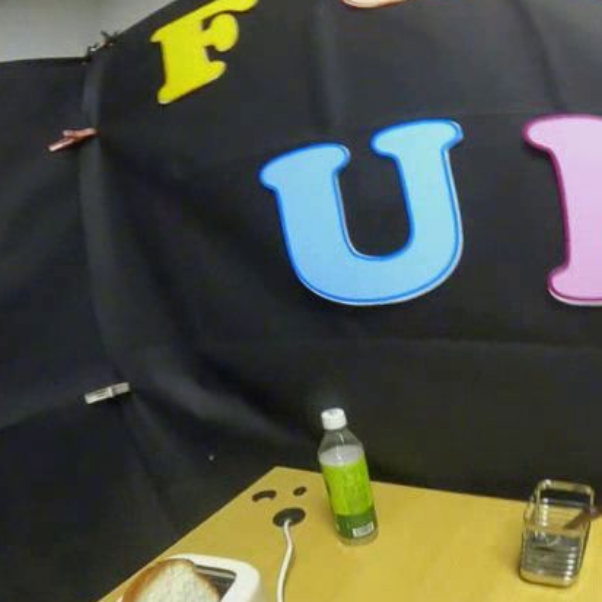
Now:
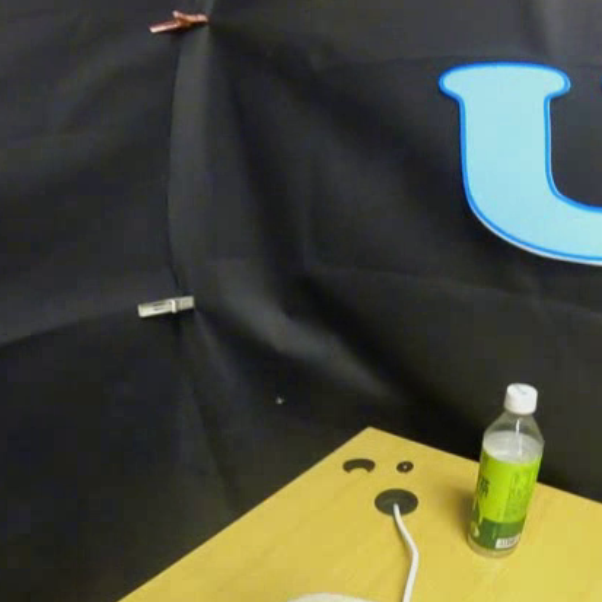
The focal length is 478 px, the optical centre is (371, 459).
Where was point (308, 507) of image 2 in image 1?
[220, 533]
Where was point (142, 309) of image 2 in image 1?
[88, 397]
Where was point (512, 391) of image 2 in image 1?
[325, 414]
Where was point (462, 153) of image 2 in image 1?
[285, 234]
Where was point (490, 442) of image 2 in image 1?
[325, 456]
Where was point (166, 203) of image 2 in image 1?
[91, 308]
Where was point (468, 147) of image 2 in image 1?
[288, 229]
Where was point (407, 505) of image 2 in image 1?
[296, 518]
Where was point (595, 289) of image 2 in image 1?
[403, 319]
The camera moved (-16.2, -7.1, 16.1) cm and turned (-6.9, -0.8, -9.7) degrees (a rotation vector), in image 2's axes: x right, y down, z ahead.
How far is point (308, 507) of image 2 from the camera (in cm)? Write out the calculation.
In image 1: (220, 533)
Lens distortion: too large to triangulate
Depth ≈ 60.4 cm
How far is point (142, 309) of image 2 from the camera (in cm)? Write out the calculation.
In image 1: (88, 397)
Lens distortion: too large to triangulate
Depth ≈ 67.5 cm
